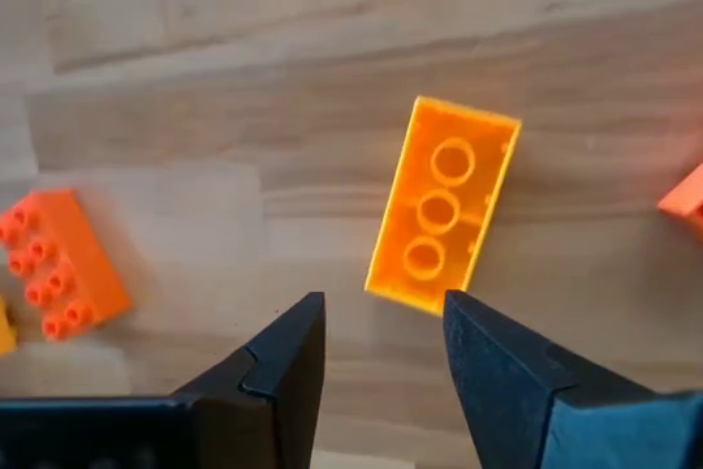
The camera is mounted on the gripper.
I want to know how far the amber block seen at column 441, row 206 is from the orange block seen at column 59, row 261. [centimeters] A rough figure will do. 17 cm.
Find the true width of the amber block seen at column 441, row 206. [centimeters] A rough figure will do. 3 cm.
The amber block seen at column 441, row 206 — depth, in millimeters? 136 mm.
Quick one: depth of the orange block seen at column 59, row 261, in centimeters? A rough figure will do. 19 cm.
